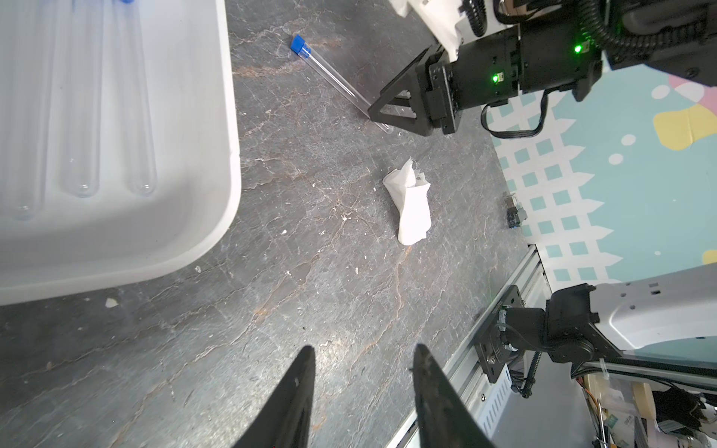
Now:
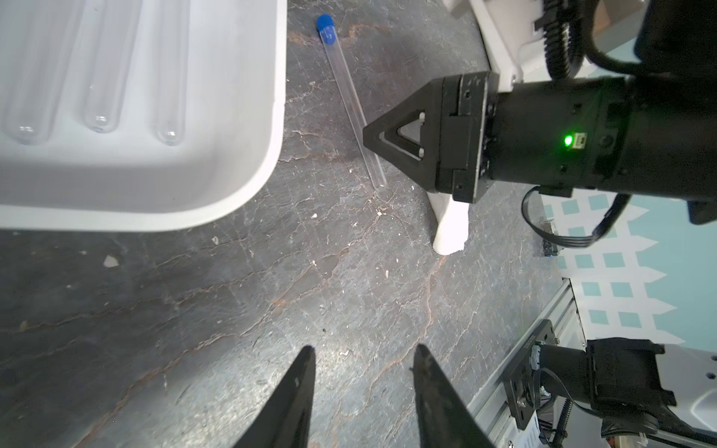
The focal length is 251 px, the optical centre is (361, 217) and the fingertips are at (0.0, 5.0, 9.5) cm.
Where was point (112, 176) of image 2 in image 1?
[100, 231]
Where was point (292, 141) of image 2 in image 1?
[256, 169]
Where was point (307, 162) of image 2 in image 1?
[272, 185]
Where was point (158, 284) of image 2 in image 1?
[154, 314]
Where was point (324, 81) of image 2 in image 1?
[280, 107]
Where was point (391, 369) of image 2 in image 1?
[368, 351]
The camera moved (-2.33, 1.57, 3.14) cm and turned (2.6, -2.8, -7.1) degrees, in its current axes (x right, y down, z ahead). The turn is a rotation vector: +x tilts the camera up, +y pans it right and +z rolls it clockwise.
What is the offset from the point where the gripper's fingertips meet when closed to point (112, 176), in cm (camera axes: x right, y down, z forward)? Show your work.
Match in image 1: (100, 231)
Lens distortion: small
With the camera's turn undone = (100, 231) rotated by (-2.6, 2.8, 7.1) degrees = (124, 211)
Parallax in y = 211 − 176 = 35 px
Pixels from centre = 211 − 217 = -6 px
Depth = (focal length × move down − pixels from centre × move ahead) / parallax = (251 × 1.57 − (-6) × 3.14) / 35 = (394.07 − (-18.84)) / 35 = 412.91 / 35 = 11.8 cm
Right of the camera = (x − centre x) × depth / focal length = (112 − 361) × 11.8 / 251 = -11.7 cm
Down from the camera = (y − centre y) × depth / focal length = (176 − 217) × 11.8 / 251 = -1.9 cm
Offset = (right, down, depth) − fingertips = (-11.7, -1.9, 11.8) − (0.0, 5.0, 9.5) = (-11.7, -6.9, 2.3) cm
Is that point where the fingertips would close? no
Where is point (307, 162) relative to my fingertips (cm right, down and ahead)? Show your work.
Match in image 1: (272, 185)
Lens distortion: small
With the camera's turn undone = (272, 185) rotated by (-2.6, 2.8, 7.1) degrees = (290, 187)
Parallax in y = 187 − 162 = 25 px
Pixels from centre = 187 − 217 = -30 px
Depth = (focal length × move down − pixels from centre × move ahead) / parallax = (251 × 1.57 − (-30) × 3.14) / 25 = (394.07 − (-94.2)) / 25 = 488.27 / 25 = 19.5 cm
Right of the camera ≈ -4.2 cm
Down from the camera ≈ -4.0 cm
Offset = (right, down, depth) − fingertips = (-4.2, -4.0, 19.5) − (0.0, 5.0, 9.5) = (-4.2, -9.0, 10.0) cm
Is that point where the fingertips would close? no
